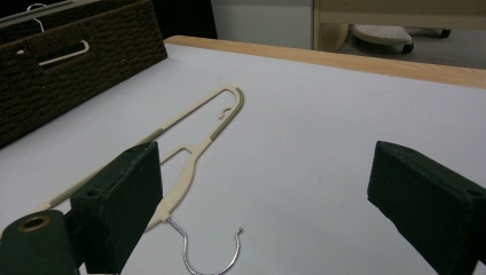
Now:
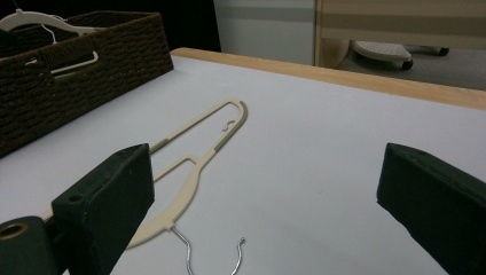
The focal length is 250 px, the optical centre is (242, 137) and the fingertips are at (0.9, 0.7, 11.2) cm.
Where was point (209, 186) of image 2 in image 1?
[205, 175]
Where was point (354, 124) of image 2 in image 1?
[354, 108]
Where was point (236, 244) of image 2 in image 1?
[234, 234]
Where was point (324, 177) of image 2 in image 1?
[322, 163]
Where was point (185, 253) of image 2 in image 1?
[181, 244]
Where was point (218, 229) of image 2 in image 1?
[215, 220]
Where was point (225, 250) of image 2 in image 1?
[222, 241]
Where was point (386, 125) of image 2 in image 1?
[387, 108]
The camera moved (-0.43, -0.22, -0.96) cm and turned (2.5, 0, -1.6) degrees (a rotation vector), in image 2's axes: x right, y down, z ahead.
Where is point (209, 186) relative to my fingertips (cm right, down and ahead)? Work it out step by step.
Same point in image 1: (205, 175)
Lens distortion: small
With the camera's turn undone = (205, 175) rotated by (-2.5, 0, 1.6) degrees = (204, 185)
Disparity in x = 204 - 209 = -5 px, too small to triangulate
Estimated depth ≈ 27.4 cm
Right of the camera = (x - centre x) · depth / focal length = (209 - 242) · 27.4 / 250 = -3.6 cm
Down from the camera = (y - centre y) · depth / focal length = (186 - 137) · 27.4 / 250 = 5.4 cm
From the fingertips = (right, down, depth) - fingertips = (-3.6, 5.4, 27.4) - (0.9, 0.7, 11.2) = (-4.5, 4.7, 16.2) cm
Would the fingertips close on that exact spot? no
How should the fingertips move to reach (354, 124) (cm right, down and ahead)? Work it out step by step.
Same point in image 1: (354, 108)
Lens distortion: small
With the camera's turn undone = (354, 108) rotated by (-2.5, 0, 1.6) degrees = (354, 122)
Disparity in y = 122 - 124 = -2 px, too small to triangulate
Estimated depth ≈ 32.2 cm
Right of the camera = (x - centre x) · depth / focal length = (354 - 242) · 32.2 / 250 = 14.4 cm
Down from the camera = (y - centre y) · depth / focal length = (124 - 137) · 32.2 / 250 = -1.7 cm
From the fingertips = (right, down, depth) - fingertips = (14.4, -1.7, 32.2) - (0.9, 0.7, 11.2) = (13.5, -2.4, 21.0) cm
Would the fingertips close on that exact spot? no
